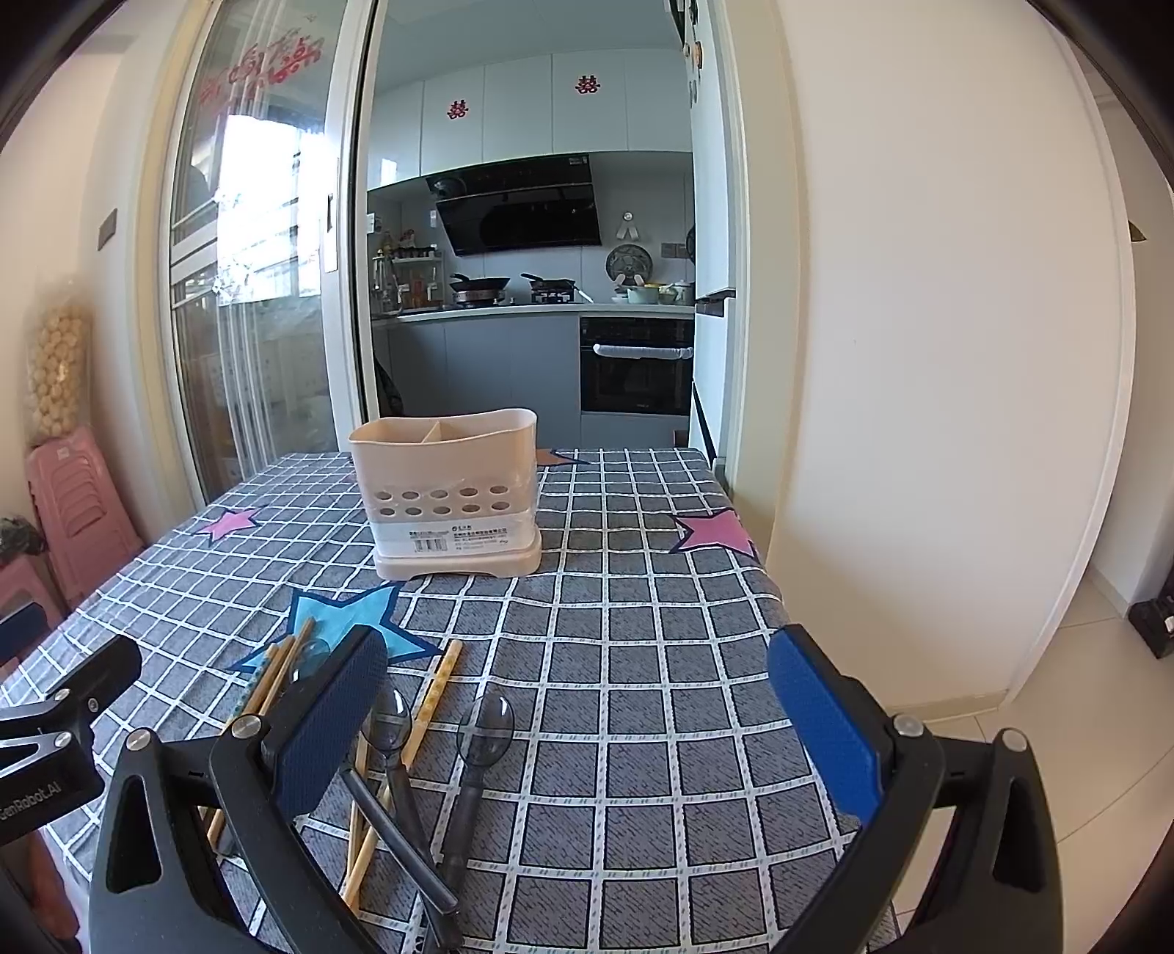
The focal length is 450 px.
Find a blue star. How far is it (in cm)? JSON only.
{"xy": [373, 607], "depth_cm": 34.1}
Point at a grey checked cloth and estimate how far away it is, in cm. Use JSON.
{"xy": [658, 809], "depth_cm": 18.6}
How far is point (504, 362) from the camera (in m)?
2.083
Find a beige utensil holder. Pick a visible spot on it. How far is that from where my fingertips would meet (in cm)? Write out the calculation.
Where the fingertips would meet: at (578, 626), depth ≈ 12.9 cm
Beige utensil holder: at (450, 488), depth ≈ 34.9 cm
Forward = object depth − fingertip depth = 34.9 − 12.9 = 22.0 cm
Right of the fingertips ≈ -10.0 cm
Down from the fingertips ≈ -4.7 cm
Total distance = √(forward² + right² + down²) = √(22.0² + (-10.0)² + (-4.7)²) = 24.6 cm
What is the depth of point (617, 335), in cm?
193.8
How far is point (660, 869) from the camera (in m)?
0.154
